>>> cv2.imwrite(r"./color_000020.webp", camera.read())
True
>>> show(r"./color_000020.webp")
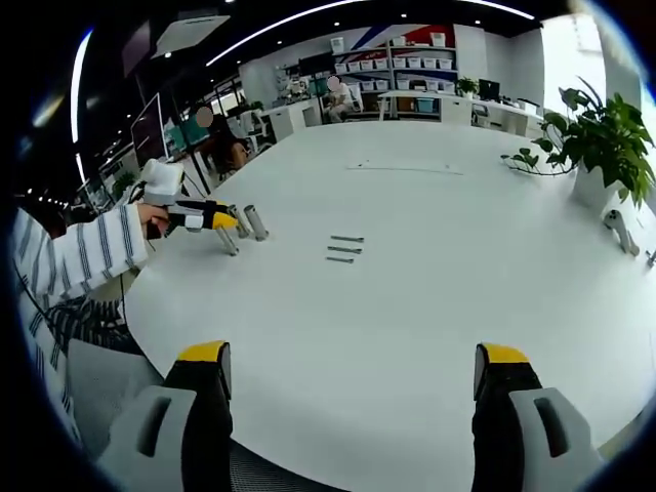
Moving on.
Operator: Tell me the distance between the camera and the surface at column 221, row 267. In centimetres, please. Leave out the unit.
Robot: 33
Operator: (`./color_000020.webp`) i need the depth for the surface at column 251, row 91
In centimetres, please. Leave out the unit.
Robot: 439
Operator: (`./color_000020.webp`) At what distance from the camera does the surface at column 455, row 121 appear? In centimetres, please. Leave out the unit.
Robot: 213
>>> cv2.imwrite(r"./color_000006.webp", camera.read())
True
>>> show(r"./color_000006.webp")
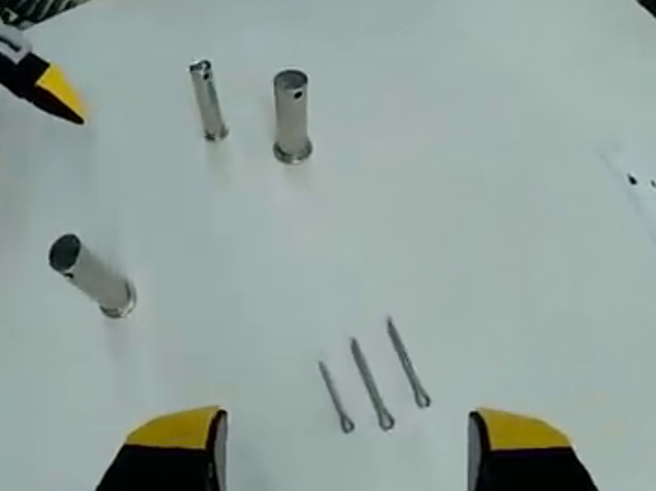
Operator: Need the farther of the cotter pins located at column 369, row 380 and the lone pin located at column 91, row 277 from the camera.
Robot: cotter pins
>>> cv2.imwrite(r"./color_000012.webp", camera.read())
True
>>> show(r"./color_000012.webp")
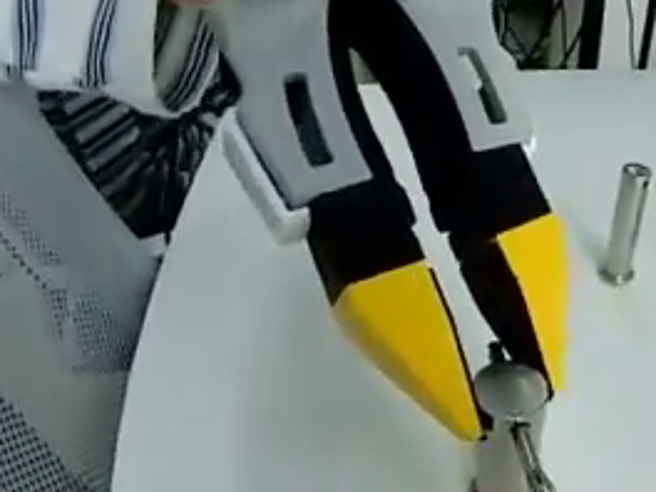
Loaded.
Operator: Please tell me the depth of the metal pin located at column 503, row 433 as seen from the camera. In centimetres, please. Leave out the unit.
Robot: 12
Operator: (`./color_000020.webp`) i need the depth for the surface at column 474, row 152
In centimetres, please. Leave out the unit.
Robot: 52
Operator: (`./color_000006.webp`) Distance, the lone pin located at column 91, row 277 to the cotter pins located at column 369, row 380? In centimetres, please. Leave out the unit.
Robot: 15
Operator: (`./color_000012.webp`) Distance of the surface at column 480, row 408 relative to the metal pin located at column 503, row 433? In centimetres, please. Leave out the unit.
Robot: 1
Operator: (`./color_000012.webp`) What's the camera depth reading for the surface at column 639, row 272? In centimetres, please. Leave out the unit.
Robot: 23
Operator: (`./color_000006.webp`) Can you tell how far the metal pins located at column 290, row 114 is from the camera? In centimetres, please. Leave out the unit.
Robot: 22
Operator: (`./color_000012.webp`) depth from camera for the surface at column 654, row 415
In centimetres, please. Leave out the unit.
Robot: 17
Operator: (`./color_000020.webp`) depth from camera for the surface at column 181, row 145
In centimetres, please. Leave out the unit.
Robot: 137
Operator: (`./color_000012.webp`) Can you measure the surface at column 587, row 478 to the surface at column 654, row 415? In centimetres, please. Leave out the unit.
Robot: 4
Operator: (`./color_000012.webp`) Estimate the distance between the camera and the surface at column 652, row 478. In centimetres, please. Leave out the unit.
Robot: 15
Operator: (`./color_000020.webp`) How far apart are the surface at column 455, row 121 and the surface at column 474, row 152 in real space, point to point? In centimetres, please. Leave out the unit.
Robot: 234
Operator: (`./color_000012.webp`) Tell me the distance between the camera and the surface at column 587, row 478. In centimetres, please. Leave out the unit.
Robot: 15
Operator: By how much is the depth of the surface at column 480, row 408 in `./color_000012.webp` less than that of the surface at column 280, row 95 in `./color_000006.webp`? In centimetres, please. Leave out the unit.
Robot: 9
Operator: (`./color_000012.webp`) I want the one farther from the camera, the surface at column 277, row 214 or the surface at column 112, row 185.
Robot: surface at column 112, row 185
